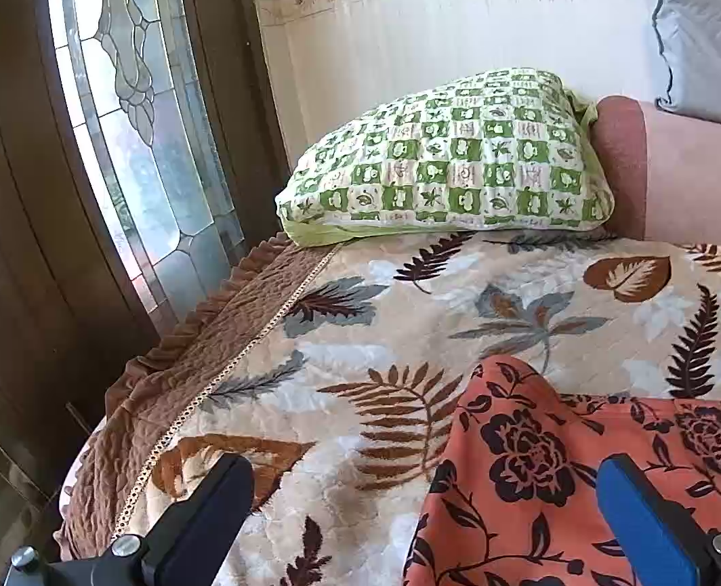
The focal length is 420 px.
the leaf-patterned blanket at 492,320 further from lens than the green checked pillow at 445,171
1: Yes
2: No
2
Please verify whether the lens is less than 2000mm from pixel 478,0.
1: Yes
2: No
1
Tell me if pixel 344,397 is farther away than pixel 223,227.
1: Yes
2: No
2
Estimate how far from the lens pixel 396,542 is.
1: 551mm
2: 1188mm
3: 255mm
3
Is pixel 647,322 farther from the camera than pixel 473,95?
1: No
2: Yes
1
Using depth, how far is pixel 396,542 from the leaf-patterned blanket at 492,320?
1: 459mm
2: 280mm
2
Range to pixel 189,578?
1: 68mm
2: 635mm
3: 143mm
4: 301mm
1
